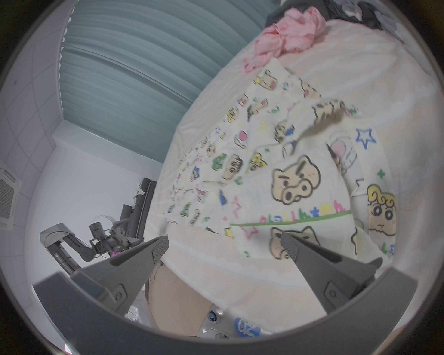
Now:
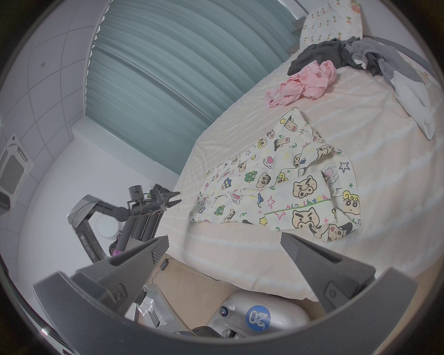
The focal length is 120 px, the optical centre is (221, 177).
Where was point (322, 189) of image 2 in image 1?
[331, 186]
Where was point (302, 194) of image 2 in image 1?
[290, 196]
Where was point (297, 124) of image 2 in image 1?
[276, 78]
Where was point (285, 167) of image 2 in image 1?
[261, 144]
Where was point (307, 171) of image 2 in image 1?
[298, 148]
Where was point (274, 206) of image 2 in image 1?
[240, 215]
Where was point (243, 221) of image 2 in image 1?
[207, 229]
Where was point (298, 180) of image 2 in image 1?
[282, 166]
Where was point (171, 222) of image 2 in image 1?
[152, 220]
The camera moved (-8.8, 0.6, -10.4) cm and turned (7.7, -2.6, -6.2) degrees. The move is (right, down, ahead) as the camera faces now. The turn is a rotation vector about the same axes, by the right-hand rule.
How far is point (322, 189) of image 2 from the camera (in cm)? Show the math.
Match in image 1: (331, 186)
Lens distortion: too large to triangulate
Estimated depth ≈ 17.1 cm
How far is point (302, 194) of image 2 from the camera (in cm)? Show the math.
Match in image 1: (290, 196)
Lens distortion: too large to triangulate
Estimated depth ≈ 19.7 cm
